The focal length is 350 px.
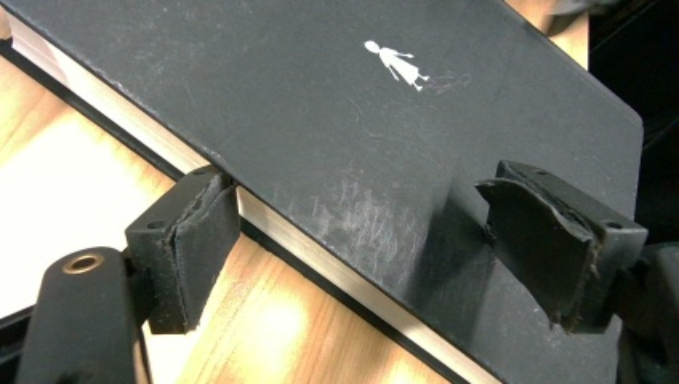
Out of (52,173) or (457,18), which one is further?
(457,18)

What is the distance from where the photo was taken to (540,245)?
7.6cm

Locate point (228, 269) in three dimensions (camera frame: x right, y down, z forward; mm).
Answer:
(-35, 24, 108)

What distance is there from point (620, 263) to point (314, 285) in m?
0.082

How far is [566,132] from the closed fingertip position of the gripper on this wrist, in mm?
94

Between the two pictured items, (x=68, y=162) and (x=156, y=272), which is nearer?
(x=156, y=272)

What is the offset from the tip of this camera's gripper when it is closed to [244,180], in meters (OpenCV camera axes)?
(-0.028, 0.002, -0.024)

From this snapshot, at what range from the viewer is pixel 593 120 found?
0.494ft

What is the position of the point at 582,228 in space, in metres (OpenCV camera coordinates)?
(0.046, 0.007, 0.066)

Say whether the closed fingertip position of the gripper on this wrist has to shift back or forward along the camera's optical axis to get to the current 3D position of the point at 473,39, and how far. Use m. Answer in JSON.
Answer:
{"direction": "forward", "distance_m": 0.031}

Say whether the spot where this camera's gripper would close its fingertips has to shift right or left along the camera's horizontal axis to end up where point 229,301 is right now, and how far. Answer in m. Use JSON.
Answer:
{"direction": "left", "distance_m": 0.038}

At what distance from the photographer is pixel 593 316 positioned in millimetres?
66

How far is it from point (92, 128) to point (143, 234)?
2.82 inches

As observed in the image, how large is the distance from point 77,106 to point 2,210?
0.037 m

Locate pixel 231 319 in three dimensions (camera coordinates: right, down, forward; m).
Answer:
(-0.032, 0.038, 0.103)

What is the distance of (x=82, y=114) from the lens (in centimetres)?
11.1

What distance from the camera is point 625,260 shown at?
0.202 feet

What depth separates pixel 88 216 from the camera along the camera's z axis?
0.100 m

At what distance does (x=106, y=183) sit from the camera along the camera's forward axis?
0.105 meters

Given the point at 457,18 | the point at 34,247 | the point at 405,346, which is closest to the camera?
the point at 34,247

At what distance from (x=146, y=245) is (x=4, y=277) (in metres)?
0.060

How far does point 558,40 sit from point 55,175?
11.31 inches

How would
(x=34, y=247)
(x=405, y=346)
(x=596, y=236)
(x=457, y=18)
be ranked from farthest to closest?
1. (x=457, y=18)
2. (x=405, y=346)
3. (x=34, y=247)
4. (x=596, y=236)

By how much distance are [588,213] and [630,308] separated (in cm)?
1.8

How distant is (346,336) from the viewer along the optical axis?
4.47 inches

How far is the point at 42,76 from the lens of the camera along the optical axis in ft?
0.359
